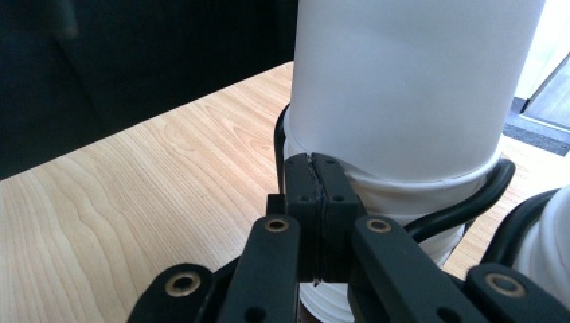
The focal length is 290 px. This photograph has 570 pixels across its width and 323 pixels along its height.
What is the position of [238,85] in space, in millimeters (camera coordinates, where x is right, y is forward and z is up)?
(-70, 449, 116)

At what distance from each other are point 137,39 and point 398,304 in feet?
3.724

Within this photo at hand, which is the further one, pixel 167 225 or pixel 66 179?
pixel 66 179

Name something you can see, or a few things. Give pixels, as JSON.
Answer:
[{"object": "black ring holder", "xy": [472, 198]}]

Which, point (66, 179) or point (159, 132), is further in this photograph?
point (159, 132)

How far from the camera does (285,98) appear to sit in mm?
410

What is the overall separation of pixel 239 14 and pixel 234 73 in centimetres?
23.1

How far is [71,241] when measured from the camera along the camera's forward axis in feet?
0.820

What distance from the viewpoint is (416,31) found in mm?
62

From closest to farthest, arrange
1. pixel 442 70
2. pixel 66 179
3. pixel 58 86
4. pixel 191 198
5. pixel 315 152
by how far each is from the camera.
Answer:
pixel 442 70 < pixel 315 152 < pixel 191 198 < pixel 66 179 < pixel 58 86

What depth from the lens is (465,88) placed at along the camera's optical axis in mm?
66

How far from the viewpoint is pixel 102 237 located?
0.251 m

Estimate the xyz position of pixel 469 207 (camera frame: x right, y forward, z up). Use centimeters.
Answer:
(5.8, 9.0, -1.5)

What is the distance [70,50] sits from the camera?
34.81 inches

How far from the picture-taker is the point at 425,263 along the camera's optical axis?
0.057 meters

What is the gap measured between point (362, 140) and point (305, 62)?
1.08 inches

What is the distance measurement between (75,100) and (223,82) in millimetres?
529

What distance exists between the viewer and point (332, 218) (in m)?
0.073
